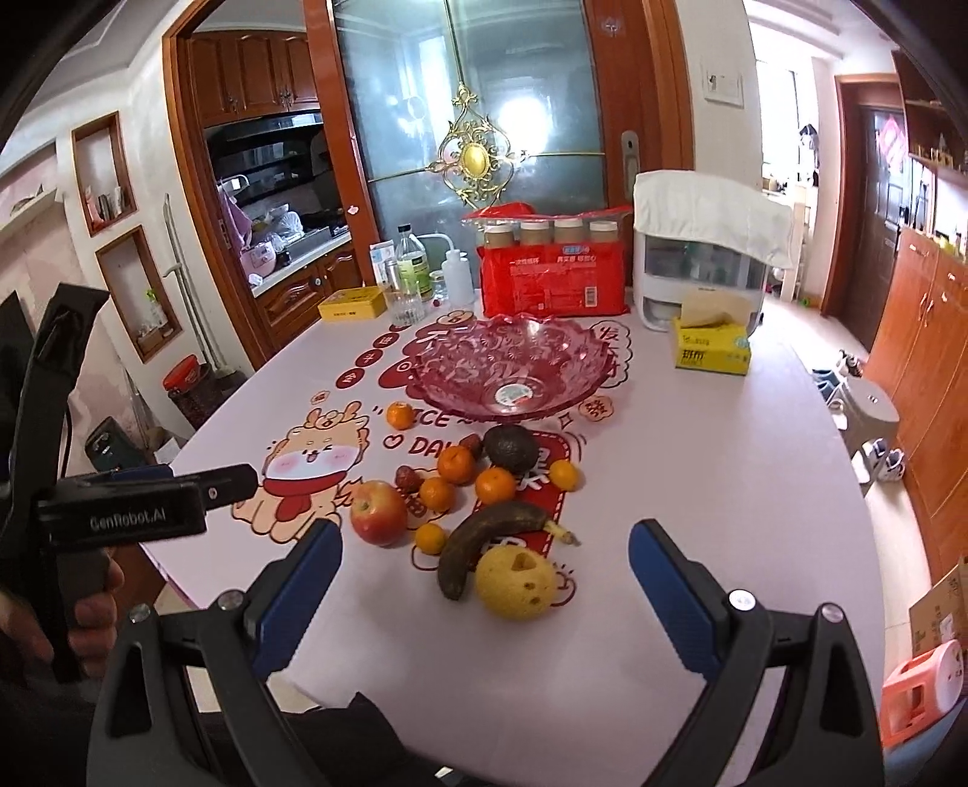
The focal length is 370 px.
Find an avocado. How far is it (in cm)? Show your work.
Position in the image: (510, 448)
Edge pixels: (484, 433), (537, 461)
Size in pixels = sqrt((537 - 484)^2 + (461 - 433)^2) = 60 px
Real size ≈ 7.1 cm
Distance = focal length * real size / size in pixels = 370 * 7.1 / 60 = 43.8 cm
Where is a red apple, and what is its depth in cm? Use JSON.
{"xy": [379, 512], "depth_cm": 35.6}
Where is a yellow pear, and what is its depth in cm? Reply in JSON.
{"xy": [516, 582], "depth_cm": 27.7}
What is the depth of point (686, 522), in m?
0.346
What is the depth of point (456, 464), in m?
0.417
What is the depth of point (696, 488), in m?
0.377
